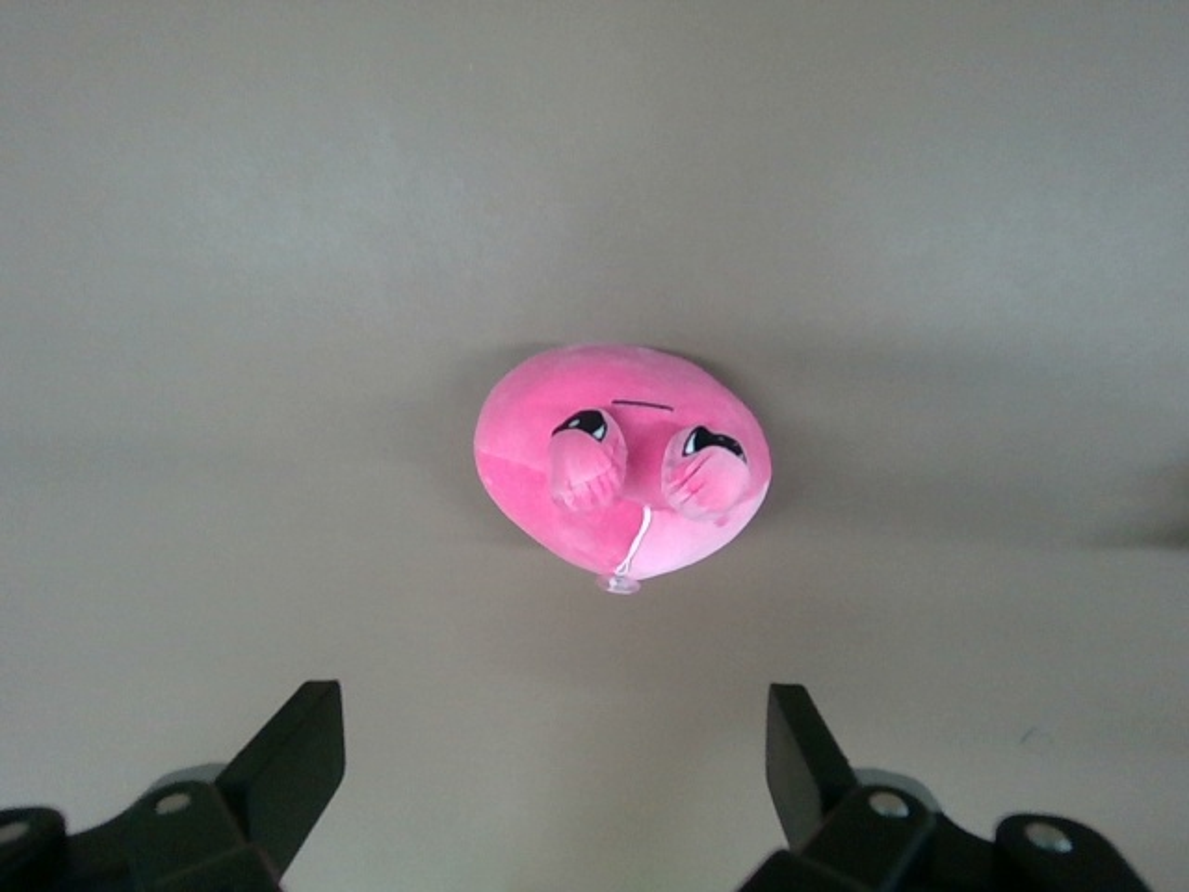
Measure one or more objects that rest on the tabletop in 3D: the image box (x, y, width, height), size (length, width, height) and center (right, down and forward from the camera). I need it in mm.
1. pink plush toy: [474, 346, 297, 247], [163, 139, 190], [14, 3, 448] mm

